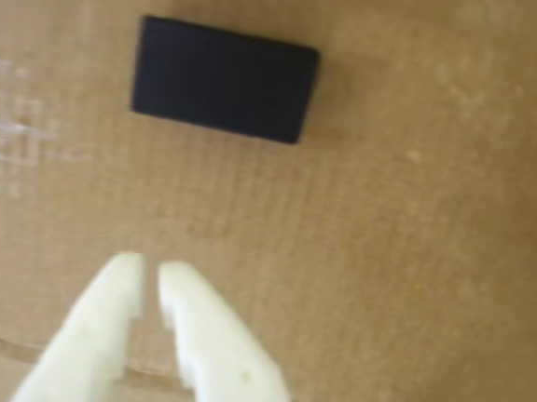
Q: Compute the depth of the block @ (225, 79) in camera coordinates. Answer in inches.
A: 6.2 inches
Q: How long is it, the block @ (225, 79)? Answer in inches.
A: 1.4 inches
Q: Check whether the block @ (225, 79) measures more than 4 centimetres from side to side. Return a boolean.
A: false
